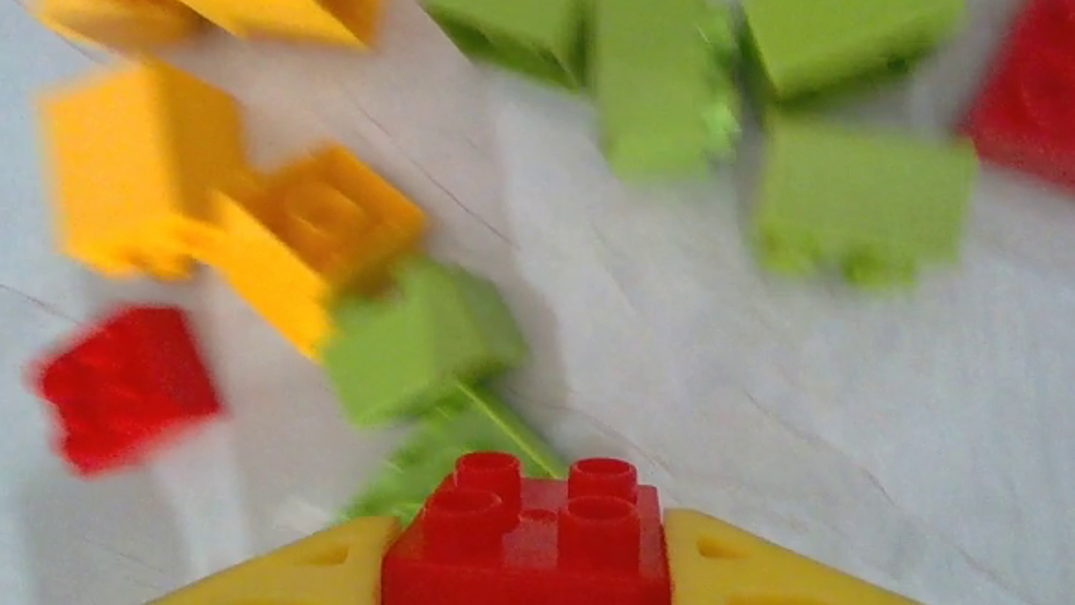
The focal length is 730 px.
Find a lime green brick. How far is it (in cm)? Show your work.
Location: (863, 200)
Edges: (762, 190), (963, 219)
Size in pixels = sqrt((963 - 762)**2 + (219 - 190)**2) = 203 px
Actual size ~ 3.1 cm
Depth = focal length * actual size / size in pixels = 730 * 3.1 / 203 = 11.1 cm
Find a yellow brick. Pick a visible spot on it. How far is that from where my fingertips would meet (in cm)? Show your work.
Where the fingertips would meet: pixel (522, 556), depth ~ 9.3 cm
Yellow brick: pixel (143, 139), depth ~ 15.6 cm
Forward = object depth - fingertip depth = 15.6 - 9.3 = 6.3 cm
Right of the fingertips ~ -8.1 cm
Down from the fingertips ~ -6.6 cm
Total distance = sqrt(forward**2 + right**2 + down**2) = sqrt(6.3**2 + (-8.1)**2 + (-6.6)**2) = 12.2 cm
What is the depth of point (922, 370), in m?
0.142
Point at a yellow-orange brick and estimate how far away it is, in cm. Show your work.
Location: (311, 232)
Edges: (246, 299), (368, 166)
Size in pixels = sqrt((368 - 246)**2 + (299 - 166)**2) = 180 px
Actual size ~ 4.0 cm
Depth = focal length * actual size / size in pixels = 730 * 4.0 / 180 = 16.2 cm
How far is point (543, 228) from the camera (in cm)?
16.4
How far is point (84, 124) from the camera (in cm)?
16.1
